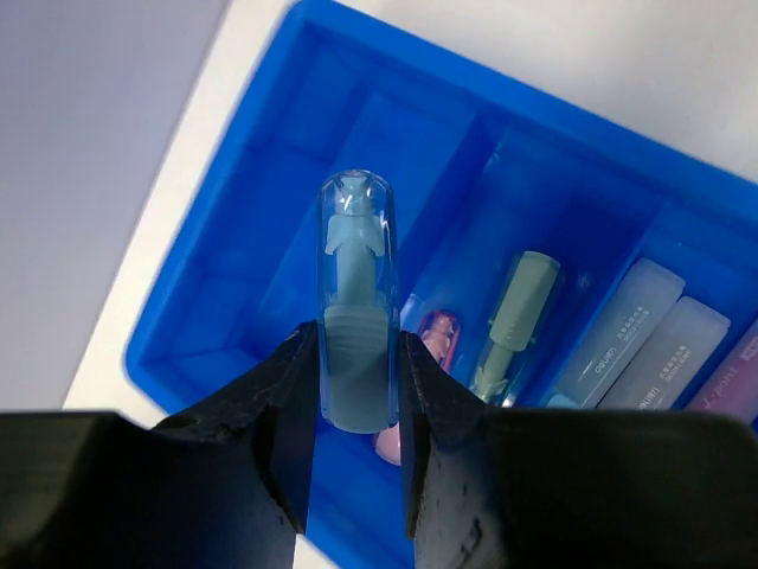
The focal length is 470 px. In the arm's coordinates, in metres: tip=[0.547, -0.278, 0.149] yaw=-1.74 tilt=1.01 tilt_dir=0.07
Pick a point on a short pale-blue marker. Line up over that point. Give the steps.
Short pale-blue marker: pixel (357, 267)
Where the gripper would land: (360, 340)
Gap right in the image ~ 0.006 m
Gap up in the image ~ 0.021 m
Image right, in the arm's axes = (cos(yaw), sin(yaw)) = (cos(-1.74), sin(-1.74)) = (-0.168, -0.986)
Image up, in the arm's axes = (-sin(yaw), cos(yaw)) = (0.986, -0.168)
Move = gap right * image right + gap up * image up = 0.006 * (-0.168, -0.986) + 0.021 * (0.986, -0.168) = (0.020, -0.009) m
Goal = tip + move = (0.547, -0.278) + (0.020, -0.009) = (0.567, -0.287) m
Length of the move = sqrt(0.020**2 + (-0.009)**2) = 0.022 m
Already lined up (within 0.02 m)? 0.022 >= 0.02, so no
